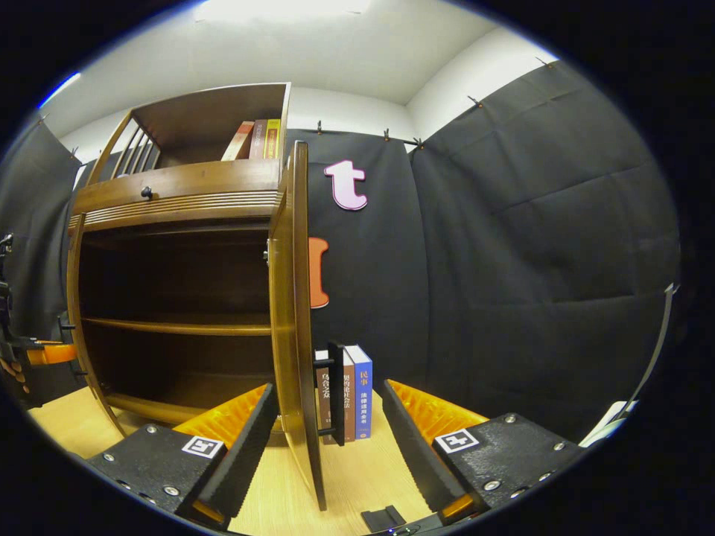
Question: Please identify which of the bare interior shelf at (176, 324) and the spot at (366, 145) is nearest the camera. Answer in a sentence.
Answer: Of the spot at (366, 145) and the bare interior shelf at (176, 324), the one nearer the lens is the bare interior shelf at (176, 324).

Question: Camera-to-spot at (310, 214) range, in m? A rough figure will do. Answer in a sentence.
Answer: The depth at the spot at (310, 214) is 1.00 m.

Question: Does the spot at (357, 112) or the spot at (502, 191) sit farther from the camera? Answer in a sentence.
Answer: Of the spot at (357, 112) and the spot at (502, 191), the one with the larger depth is the spot at (357, 112).

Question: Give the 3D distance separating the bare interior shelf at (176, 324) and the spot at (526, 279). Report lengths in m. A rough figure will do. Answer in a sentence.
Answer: Between the bare interior shelf at (176, 324) and the spot at (526, 279), the distance is 0.98 m.

